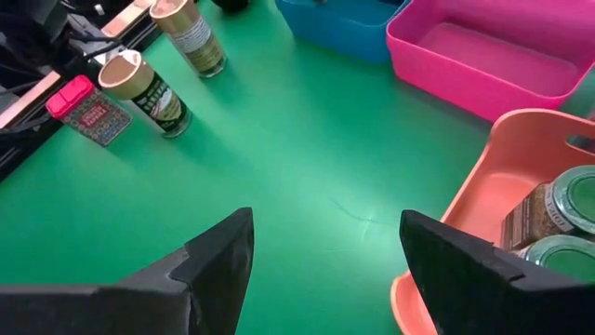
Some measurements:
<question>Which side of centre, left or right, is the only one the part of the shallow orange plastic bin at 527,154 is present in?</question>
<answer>right</answer>
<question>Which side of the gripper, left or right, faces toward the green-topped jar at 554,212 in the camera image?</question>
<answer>right</answer>
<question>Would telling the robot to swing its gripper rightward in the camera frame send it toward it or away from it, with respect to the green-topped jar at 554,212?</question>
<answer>toward it</answer>
